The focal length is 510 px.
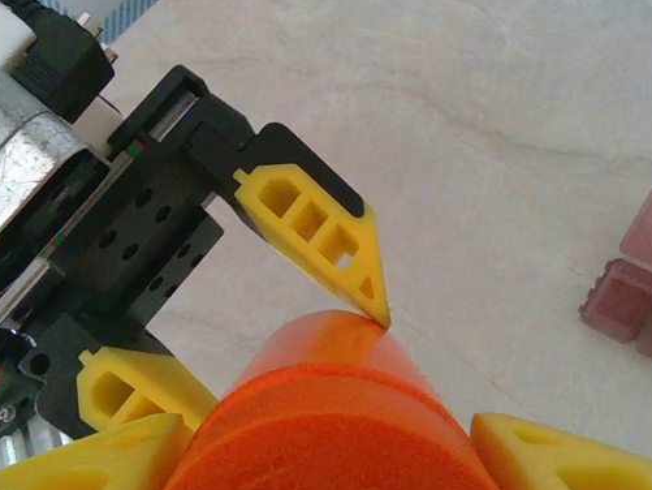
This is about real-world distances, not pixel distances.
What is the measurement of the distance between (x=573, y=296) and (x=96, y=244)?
264 mm

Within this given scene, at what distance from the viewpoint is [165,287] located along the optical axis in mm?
189

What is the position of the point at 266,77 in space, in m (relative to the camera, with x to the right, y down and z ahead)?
(-0.054, -0.151, 0.459)

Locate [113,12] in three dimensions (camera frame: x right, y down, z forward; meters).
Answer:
(-0.266, -0.292, 0.623)

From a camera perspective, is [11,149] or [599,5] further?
[599,5]

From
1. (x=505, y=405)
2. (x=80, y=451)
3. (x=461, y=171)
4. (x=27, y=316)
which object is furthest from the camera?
(x=461, y=171)

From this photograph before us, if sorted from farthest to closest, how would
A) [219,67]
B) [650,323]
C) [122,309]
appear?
[219,67] → [650,323] → [122,309]

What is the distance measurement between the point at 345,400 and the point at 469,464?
0.65 inches

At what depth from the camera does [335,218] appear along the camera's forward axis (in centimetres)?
15.4

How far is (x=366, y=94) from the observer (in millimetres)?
410

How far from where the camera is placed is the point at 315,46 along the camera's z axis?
44.9 centimetres

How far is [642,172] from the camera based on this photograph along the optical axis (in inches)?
12.34

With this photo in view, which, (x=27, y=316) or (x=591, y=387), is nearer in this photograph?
(x=27, y=316)

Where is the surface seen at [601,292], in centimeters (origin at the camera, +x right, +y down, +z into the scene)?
(14.4, 2.5, 27.7)

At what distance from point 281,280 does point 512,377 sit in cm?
16.7

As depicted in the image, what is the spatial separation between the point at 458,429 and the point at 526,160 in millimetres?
301

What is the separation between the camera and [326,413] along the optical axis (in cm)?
6.2

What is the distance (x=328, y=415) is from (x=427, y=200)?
0.31 m

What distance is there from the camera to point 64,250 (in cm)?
14.2

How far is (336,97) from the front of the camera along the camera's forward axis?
0.42 m

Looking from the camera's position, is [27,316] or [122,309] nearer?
[27,316]

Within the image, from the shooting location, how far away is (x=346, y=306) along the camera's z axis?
347 mm

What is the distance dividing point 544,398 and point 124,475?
272mm
